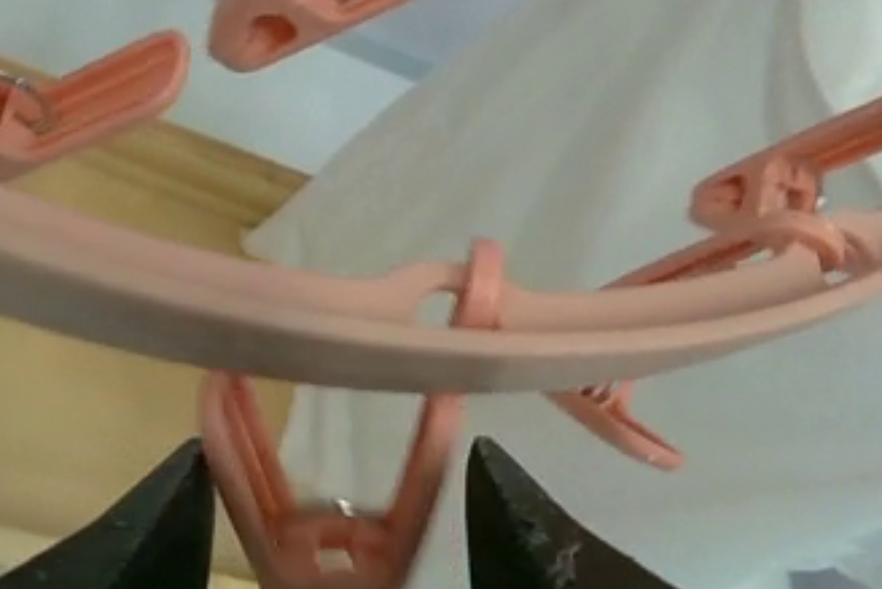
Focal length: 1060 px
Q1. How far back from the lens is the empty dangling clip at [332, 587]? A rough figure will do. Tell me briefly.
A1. Approximately 13 centimeters.

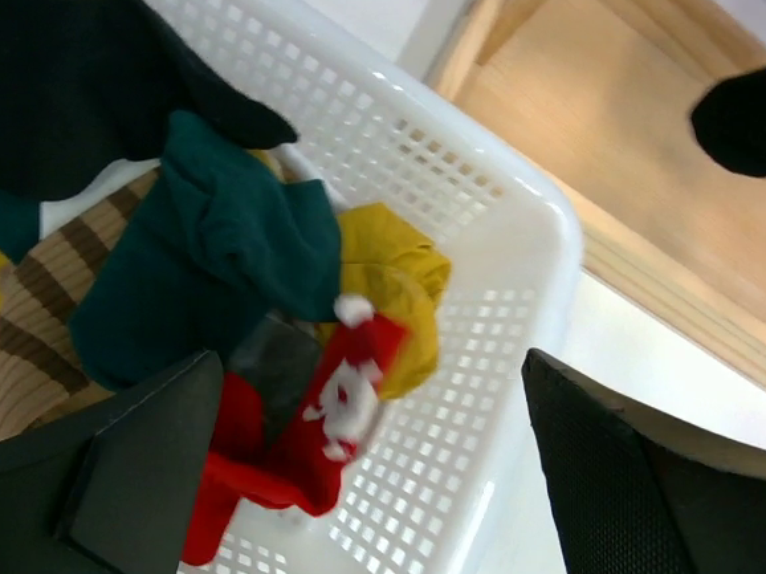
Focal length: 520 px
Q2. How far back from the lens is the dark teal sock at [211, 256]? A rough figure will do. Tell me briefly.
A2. Approximately 23 centimeters.

